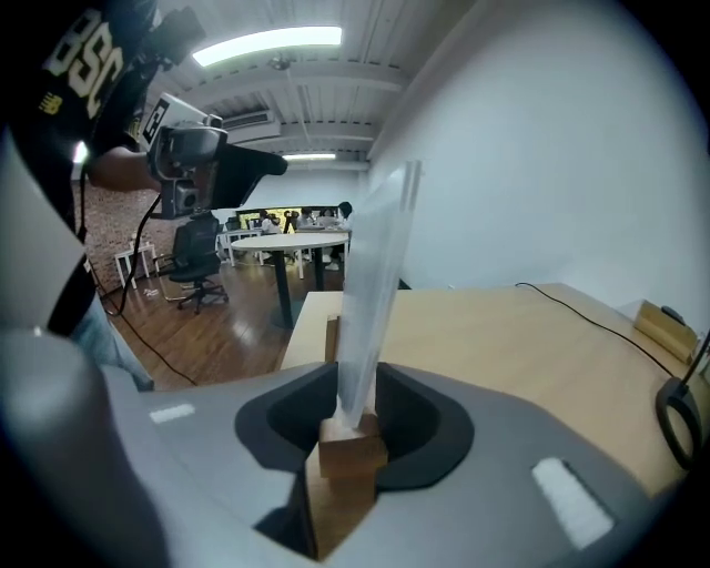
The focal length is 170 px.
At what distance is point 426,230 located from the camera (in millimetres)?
1687

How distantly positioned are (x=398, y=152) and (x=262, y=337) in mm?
2919

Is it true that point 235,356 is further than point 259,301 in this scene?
No

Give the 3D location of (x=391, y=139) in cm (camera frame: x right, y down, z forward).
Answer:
(57.6, -245.5, 233.5)

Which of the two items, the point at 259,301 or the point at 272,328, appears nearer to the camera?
the point at 272,328

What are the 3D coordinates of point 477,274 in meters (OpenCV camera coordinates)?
(0.830, -0.053, 1.014)

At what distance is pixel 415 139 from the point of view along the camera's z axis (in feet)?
5.191

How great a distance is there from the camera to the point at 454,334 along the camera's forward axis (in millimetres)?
211

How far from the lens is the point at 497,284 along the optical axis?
2.770ft

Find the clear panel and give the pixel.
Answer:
(375, 277)

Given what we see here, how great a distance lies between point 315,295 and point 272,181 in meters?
5.633

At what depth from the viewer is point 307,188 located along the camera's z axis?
4600 mm

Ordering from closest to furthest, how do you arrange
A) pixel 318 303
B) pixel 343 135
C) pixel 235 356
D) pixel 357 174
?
1. pixel 318 303
2. pixel 235 356
3. pixel 343 135
4. pixel 357 174

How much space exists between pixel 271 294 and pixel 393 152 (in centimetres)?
288.6

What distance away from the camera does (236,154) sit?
14.7 centimetres

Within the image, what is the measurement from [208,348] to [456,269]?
2136 mm

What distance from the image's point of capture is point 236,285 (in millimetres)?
2292

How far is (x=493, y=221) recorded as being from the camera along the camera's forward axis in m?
0.830
